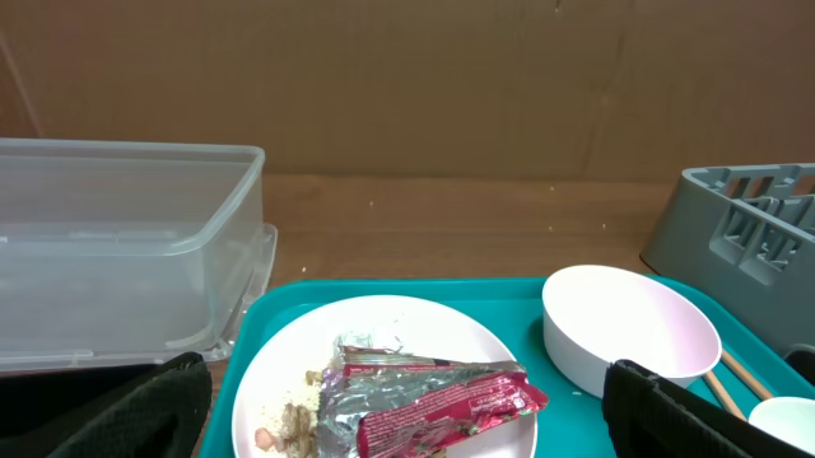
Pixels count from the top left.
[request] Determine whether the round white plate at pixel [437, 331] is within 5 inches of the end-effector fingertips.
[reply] No
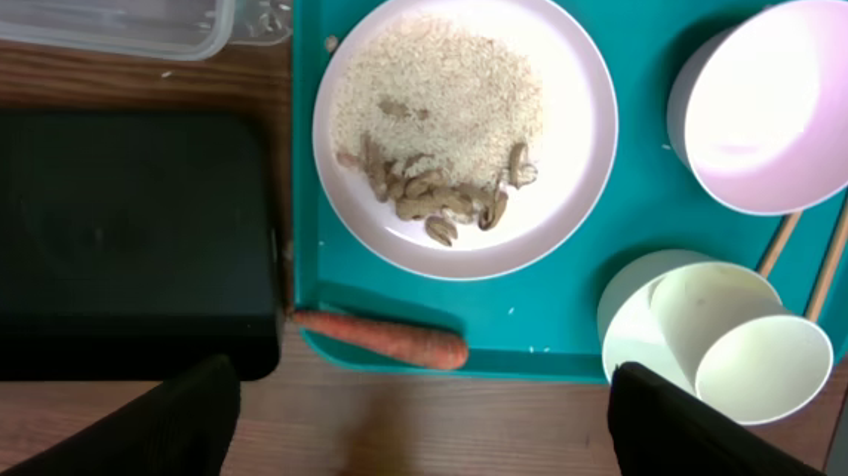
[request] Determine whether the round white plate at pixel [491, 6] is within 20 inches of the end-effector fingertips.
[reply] Yes
